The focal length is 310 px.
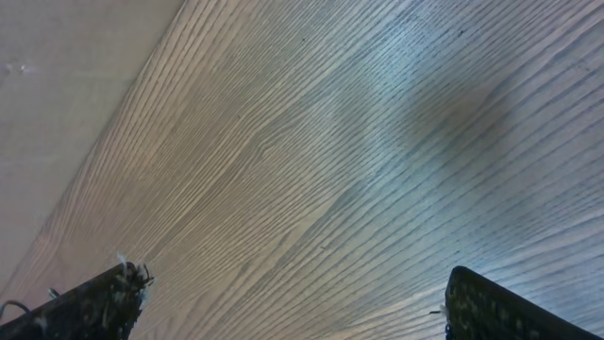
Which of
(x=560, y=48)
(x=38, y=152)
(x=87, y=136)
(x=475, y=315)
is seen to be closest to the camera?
(x=475, y=315)

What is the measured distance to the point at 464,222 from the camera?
0.262 meters

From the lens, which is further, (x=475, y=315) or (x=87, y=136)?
(x=87, y=136)

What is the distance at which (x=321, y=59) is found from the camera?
0.908ft

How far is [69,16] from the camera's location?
254 mm

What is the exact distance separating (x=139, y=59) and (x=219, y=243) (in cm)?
23.5

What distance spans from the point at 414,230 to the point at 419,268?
3.8cm

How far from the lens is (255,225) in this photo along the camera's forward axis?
0.350m

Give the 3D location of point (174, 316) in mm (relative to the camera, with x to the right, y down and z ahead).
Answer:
(-185, 219, 448)

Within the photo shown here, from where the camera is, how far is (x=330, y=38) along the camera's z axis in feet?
0.884

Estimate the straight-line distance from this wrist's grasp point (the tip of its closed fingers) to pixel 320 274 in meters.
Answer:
0.251

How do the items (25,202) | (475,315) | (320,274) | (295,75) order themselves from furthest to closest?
(25,202) > (320,274) > (295,75) > (475,315)

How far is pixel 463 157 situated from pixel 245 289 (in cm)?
28.7

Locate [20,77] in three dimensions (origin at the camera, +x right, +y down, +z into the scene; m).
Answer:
(-0.250, -0.081, 0.272)

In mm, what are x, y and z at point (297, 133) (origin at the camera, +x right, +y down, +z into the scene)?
(-2, -34, 303)

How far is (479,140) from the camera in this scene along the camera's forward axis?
244mm

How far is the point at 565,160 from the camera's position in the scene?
0.225 metres

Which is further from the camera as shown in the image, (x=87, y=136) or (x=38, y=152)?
(x=87, y=136)

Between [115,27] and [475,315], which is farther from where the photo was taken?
[115,27]

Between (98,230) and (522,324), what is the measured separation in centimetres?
54.5

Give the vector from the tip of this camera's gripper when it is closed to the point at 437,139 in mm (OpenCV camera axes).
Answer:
(116, -59, 161)

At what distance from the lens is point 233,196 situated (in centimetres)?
35.2

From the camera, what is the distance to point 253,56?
11.89 inches

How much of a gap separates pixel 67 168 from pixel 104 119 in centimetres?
10.9

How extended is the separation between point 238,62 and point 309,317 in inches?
11.48

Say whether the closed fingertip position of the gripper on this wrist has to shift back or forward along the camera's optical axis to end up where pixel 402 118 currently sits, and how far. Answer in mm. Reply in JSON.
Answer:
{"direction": "forward", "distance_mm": 167}

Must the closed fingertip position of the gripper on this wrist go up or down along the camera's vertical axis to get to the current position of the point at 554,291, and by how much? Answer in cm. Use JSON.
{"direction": "down", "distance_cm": 6.6}
